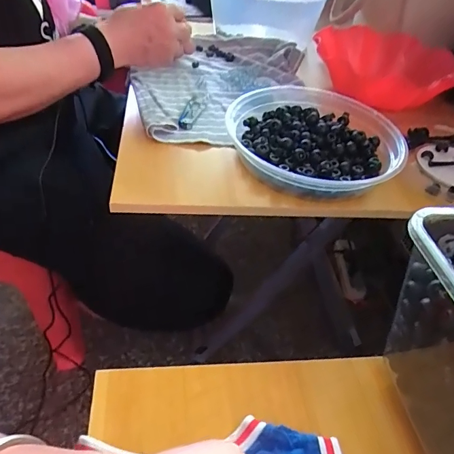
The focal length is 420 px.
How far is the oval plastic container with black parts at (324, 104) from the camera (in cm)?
51.3
